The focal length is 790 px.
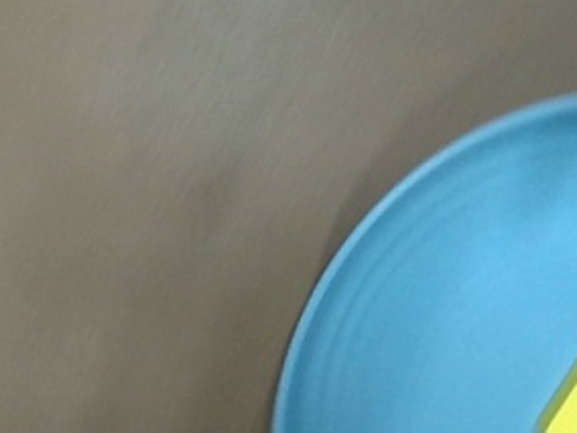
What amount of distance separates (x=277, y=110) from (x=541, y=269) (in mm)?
91

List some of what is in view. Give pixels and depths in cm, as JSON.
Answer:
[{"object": "blue plate", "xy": [454, 391], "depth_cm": 23.2}]

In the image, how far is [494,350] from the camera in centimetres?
23.2

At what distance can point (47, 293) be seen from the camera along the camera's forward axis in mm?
231

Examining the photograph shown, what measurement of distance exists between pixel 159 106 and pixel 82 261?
5.0cm

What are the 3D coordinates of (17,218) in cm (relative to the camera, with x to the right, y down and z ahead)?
(-7.9, 0.1, 22.9)

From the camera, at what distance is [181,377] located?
234 millimetres

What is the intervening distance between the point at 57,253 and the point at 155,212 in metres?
0.031

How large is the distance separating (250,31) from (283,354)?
9.5 centimetres

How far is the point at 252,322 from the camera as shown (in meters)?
0.234

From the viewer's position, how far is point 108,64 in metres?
0.228

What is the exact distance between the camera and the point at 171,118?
0.230m

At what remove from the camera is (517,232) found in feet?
0.750

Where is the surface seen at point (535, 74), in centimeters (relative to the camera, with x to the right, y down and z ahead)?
(7.3, -4.2, 23.4)

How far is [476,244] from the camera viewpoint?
0.747 feet
